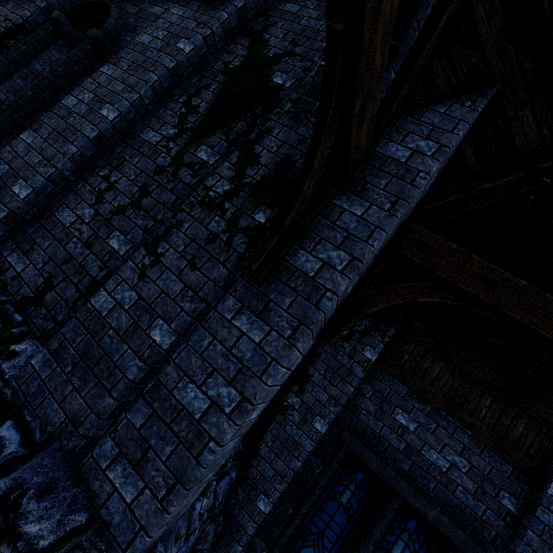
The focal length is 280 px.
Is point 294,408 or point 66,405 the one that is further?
point 294,408

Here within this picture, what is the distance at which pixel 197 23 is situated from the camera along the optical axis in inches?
163

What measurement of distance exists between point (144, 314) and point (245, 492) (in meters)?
3.78

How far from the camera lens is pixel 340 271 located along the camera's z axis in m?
2.43

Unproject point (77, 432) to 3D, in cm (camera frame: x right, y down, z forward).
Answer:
(-165, 129, 229)

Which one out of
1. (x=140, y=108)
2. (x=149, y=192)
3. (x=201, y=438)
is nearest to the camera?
(x=201, y=438)

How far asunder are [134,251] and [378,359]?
440 cm

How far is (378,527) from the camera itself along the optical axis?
13.9 ft

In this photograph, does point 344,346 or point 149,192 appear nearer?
point 149,192

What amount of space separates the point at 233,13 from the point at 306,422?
6612 millimetres

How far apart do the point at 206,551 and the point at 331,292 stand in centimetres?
461

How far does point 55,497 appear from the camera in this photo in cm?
204

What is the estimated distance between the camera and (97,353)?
2.51 metres

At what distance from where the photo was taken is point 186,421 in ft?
7.18

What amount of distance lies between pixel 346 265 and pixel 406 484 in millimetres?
4118

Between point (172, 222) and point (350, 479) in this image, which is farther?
point (350, 479)

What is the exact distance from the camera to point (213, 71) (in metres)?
4.14

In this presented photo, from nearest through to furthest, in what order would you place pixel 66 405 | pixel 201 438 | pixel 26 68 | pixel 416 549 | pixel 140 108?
pixel 201 438 → pixel 66 405 → pixel 140 108 → pixel 416 549 → pixel 26 68

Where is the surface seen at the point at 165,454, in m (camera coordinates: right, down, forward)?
(-0.85, 1.37, 2.13)

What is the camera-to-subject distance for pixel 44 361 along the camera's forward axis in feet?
8.42

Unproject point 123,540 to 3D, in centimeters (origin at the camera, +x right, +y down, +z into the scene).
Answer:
(-109, 188, 197)

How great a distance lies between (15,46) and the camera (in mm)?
5262

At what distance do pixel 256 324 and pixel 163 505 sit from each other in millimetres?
1453
